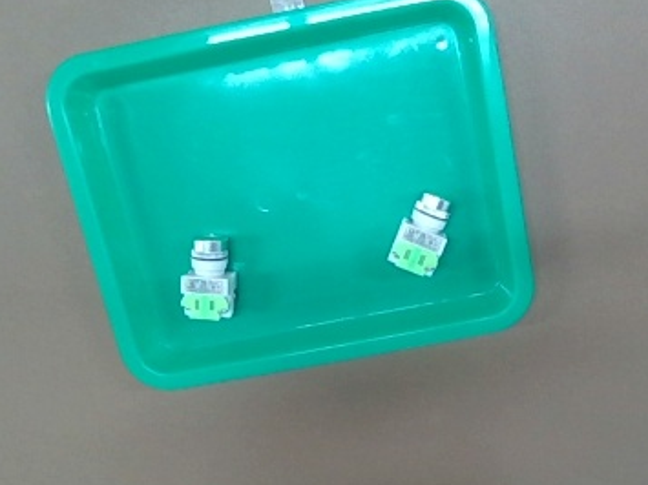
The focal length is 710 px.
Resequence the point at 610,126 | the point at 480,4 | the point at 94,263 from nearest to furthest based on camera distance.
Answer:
the point at 480,4, the point at 610,126, the point at 94,263

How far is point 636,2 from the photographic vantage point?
1.688 feet

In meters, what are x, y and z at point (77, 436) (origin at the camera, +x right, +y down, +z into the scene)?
(-0.211, 0.169, 0.632)

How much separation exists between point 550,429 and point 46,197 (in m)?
0.457

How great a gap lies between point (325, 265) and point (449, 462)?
0.204m

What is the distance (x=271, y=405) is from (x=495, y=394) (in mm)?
192

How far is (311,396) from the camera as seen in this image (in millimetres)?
602

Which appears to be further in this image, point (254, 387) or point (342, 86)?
point (254, 387)

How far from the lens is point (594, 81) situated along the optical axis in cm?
52.8

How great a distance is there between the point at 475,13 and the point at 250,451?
0.401 meters

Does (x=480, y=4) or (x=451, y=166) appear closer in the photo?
(x=480, y=4)

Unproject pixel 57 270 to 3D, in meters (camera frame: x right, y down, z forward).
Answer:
(-0.215, 0.024, 0.606)

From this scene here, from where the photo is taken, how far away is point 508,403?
0.582 metres

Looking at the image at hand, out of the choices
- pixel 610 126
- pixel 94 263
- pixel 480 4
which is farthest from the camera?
pixel 94 263

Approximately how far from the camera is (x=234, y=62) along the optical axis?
55.6 centimetres

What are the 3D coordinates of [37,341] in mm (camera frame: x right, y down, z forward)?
(-237, 84, 620)

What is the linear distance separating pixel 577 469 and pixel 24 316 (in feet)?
1.599

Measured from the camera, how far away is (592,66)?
527mm

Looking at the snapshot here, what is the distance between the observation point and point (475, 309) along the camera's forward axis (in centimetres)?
55.0

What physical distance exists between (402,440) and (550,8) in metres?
0.370

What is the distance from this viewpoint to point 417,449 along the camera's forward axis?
59.9 cm

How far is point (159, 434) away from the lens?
2.046ft
